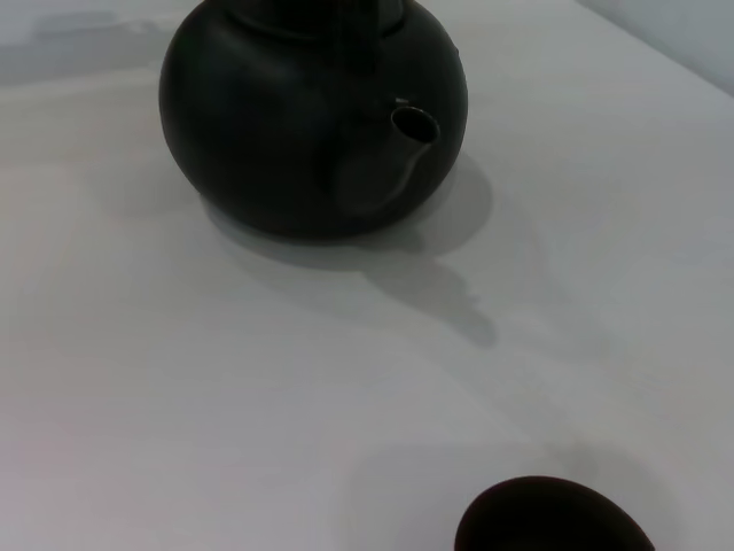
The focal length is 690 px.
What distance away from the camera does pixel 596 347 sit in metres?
0.27

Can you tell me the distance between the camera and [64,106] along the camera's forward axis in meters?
0.38

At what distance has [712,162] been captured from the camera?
1.221 ft

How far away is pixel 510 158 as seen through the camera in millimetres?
366

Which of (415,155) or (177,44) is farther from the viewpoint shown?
(177,44)

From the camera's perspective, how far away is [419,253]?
0.30 meters

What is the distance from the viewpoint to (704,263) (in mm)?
307

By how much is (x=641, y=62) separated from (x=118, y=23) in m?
0.35

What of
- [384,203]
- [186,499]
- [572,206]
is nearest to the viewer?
[186,499]

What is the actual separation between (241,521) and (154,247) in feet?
0.45

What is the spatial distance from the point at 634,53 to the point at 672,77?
0.04 metres

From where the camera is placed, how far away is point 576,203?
337mm

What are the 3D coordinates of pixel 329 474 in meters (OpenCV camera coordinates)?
(-0.014, 0.062, 0.218)

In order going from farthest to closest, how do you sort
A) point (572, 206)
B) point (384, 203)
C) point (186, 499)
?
point (572, 206) > point (384, 203) > point (186, 499)

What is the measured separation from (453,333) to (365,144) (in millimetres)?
83

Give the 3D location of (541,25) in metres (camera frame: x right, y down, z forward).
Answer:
(0.120, -0.180, 0.503)

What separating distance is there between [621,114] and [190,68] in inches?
10.10

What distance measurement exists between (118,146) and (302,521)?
230 mm

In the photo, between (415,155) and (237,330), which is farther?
(237,330)

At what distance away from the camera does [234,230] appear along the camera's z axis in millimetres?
308

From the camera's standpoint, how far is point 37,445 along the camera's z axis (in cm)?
22.1

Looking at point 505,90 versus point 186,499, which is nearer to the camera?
point 186,499

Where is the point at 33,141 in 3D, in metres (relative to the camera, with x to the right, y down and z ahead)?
(-0.171, -0.068, 0.352)
